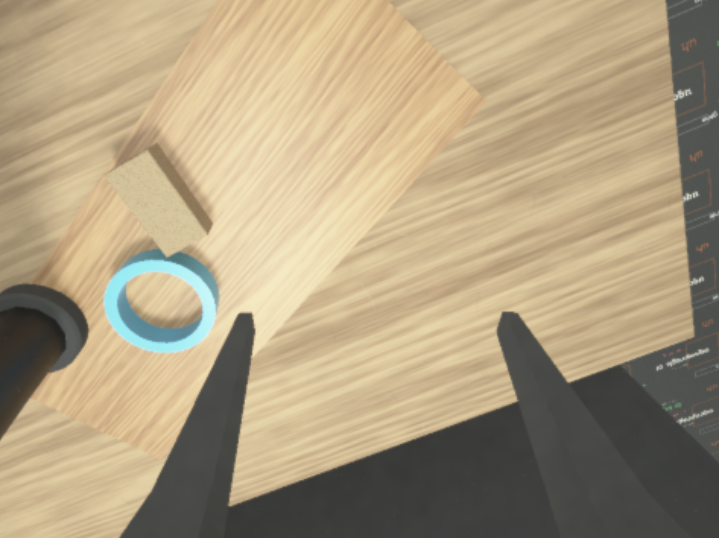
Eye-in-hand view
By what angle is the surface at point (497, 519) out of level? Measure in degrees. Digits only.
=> 90
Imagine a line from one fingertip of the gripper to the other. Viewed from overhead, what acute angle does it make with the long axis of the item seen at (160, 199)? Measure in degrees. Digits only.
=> 63
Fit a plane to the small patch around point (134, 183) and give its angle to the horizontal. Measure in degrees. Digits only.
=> 0
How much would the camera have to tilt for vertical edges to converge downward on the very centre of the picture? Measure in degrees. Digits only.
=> 28
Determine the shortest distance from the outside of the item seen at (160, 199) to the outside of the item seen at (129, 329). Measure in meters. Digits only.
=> 0.006
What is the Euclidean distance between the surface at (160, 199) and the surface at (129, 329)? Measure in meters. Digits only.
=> 0.135
